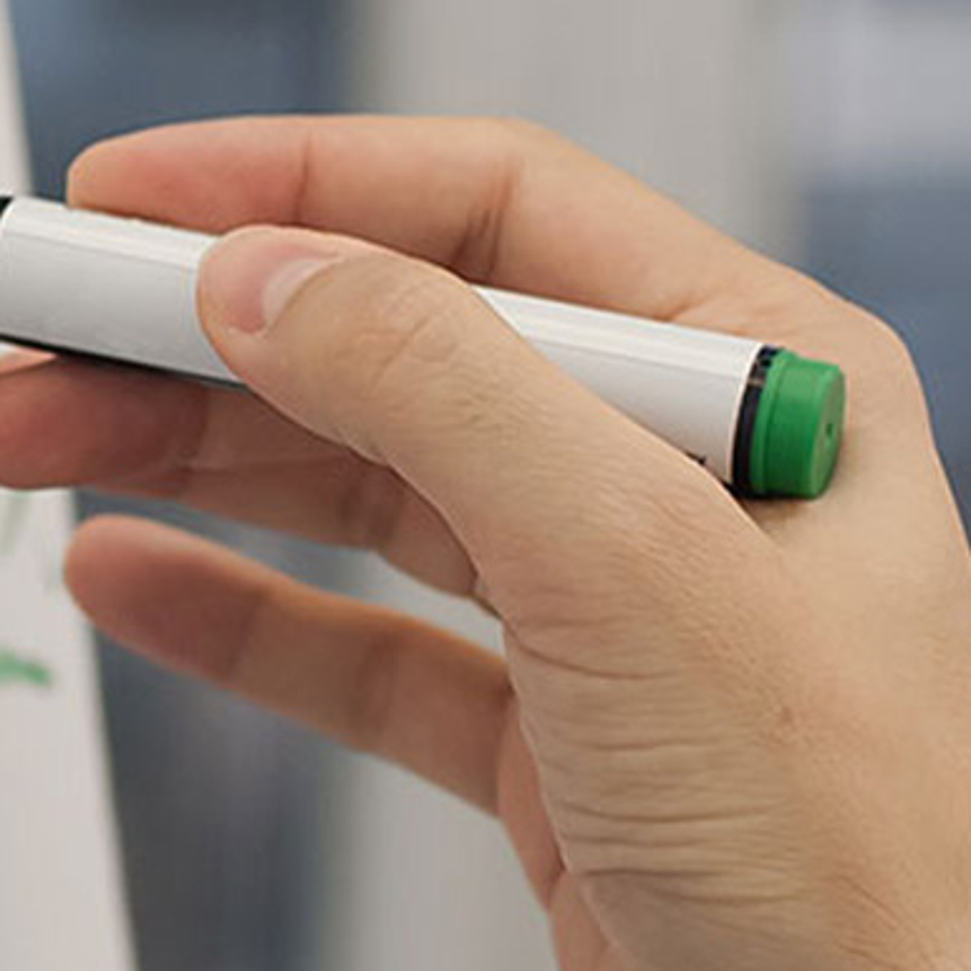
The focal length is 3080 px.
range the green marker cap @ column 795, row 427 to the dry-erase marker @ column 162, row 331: 2.7 inches.
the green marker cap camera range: 13.0 inches.
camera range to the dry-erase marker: 13.3 inches.
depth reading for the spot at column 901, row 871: 12.4 inches.
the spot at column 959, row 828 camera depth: 12.6 inches.
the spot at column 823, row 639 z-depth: 12.6 inches.
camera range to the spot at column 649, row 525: 12.2 inches.
